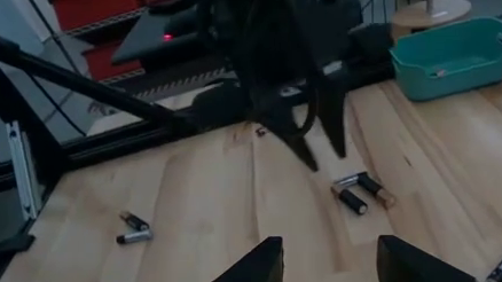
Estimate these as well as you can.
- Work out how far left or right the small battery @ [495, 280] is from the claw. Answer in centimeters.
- right: 15.0 centimetres
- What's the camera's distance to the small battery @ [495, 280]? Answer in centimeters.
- 29.1 centimetres
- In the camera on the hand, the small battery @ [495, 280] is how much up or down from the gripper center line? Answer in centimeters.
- down: 11.6 centimetres
